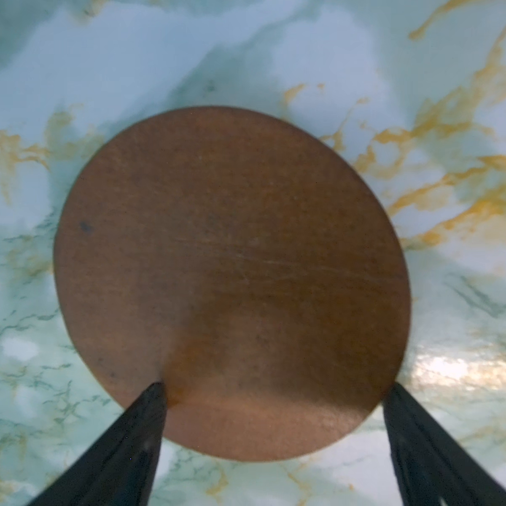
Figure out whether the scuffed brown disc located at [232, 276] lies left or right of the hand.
left
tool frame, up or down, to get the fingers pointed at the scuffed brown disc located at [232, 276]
up
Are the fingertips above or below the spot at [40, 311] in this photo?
below
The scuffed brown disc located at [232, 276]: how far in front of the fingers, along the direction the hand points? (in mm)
8
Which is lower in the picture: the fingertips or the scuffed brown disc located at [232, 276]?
the fingertips
